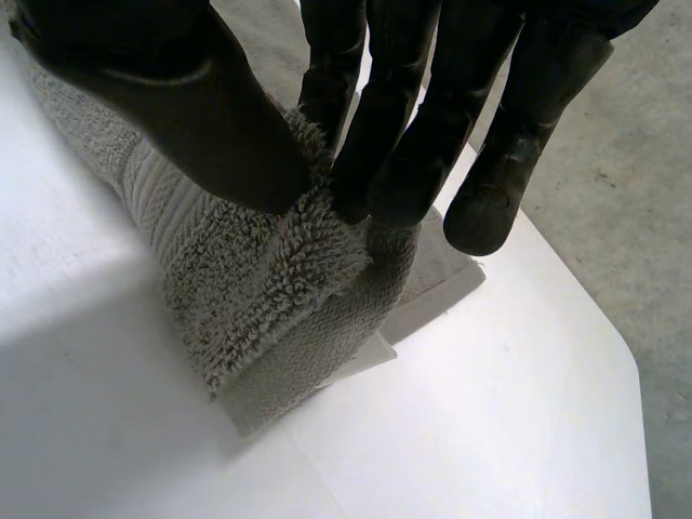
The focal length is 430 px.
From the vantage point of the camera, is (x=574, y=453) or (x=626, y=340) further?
(x=626, y=340)

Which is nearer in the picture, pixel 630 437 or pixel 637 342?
pixel 630 437

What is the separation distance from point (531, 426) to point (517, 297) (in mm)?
151

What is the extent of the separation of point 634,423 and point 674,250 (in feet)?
0.78

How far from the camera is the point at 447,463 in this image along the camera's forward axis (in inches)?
9.65

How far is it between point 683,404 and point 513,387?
451 millimetres

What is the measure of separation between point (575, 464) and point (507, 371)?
0.292 feet

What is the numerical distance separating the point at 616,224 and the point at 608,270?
68 mm

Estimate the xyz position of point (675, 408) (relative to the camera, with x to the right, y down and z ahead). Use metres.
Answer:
(0.479, 0.219, 0.606)

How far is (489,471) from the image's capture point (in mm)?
264

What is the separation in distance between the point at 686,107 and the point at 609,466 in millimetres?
420

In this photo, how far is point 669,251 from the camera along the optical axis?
0.55m

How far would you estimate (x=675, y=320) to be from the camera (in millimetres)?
572

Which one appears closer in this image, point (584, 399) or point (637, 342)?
point (584, 399)

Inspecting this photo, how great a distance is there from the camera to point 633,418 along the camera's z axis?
0.47m

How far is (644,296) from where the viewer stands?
58.2cm

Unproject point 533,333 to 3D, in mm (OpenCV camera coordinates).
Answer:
(188, 76, 416)

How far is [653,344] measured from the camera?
1.952ft

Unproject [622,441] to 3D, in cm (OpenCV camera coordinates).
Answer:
(27.6, 18.3, 41.6)

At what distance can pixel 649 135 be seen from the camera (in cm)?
52.5

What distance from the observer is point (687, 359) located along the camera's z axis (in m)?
0.58
